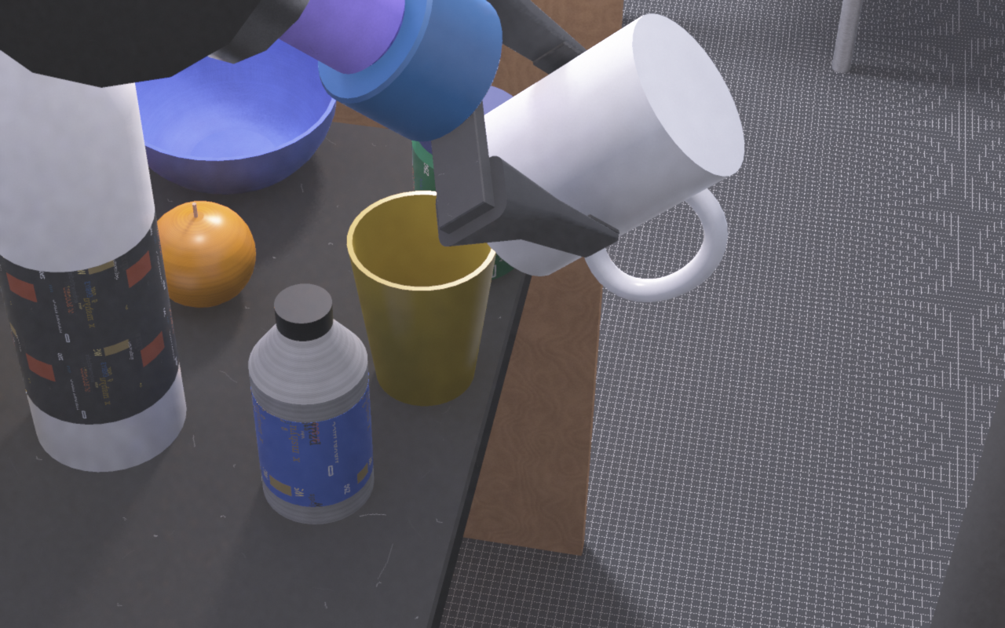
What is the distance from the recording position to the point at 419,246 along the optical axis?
41.51 inches

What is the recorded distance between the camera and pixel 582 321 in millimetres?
1717

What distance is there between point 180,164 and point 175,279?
0.309ft

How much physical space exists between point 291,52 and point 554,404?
66.7cm

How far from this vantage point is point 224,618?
941 millimetres

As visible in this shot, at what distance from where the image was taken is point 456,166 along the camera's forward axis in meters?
0.643

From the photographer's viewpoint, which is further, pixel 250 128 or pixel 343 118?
pixel 343 118

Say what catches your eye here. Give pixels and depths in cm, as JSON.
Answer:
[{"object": "bottle", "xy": [312, 410], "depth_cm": 92.5}, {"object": "cup", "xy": [419, 320], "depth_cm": 99.3}]

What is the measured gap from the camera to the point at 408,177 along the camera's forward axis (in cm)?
121.1

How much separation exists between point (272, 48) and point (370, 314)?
30.4cm

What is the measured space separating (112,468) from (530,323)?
0.765 m

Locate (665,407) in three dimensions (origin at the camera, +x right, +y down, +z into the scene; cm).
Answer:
(19.6, 11.2, 212.9)

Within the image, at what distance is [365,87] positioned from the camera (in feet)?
2.065

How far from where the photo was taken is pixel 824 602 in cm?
192.0

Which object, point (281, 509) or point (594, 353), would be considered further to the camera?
point (594, 353)

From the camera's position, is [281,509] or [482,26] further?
[281,509]

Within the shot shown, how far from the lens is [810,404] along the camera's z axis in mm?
2135

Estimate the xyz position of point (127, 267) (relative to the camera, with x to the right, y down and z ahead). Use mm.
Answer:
(-196, -24, 925)
